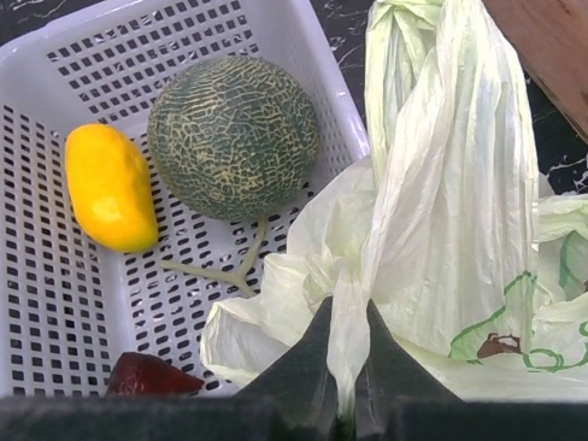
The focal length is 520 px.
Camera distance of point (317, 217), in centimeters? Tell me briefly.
Point (317, 217) sits 22.6 centimeters from the camera.
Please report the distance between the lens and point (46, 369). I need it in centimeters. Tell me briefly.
The distance between the lens and point (46, 369) is 35.5 centimeters.
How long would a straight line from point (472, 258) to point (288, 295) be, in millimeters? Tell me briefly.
Between point (472, 258) and point (288, 295), the distance is 98 millimeters.
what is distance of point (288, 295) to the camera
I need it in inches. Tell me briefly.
Point (288, 295) lies at roughly 8.6 inches from the camera.
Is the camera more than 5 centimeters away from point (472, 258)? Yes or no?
Yes
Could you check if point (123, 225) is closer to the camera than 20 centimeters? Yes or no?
No
